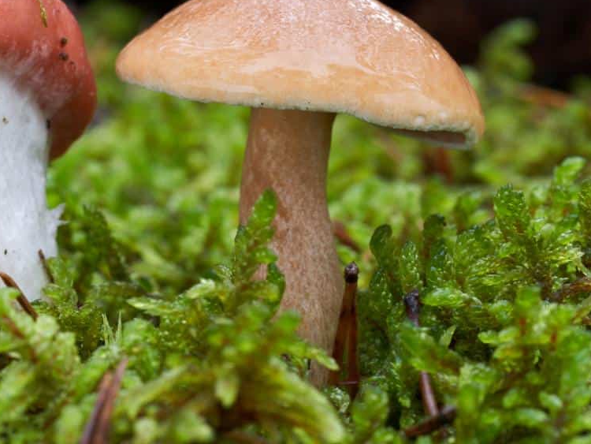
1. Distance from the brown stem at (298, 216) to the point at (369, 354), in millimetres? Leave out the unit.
20
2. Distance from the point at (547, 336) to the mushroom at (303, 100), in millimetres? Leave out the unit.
38
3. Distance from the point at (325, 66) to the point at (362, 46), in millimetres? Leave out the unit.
6
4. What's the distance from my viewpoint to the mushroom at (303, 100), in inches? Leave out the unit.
5
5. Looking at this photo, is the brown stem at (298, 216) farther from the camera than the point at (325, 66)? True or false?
true
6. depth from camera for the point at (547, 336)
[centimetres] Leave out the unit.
14
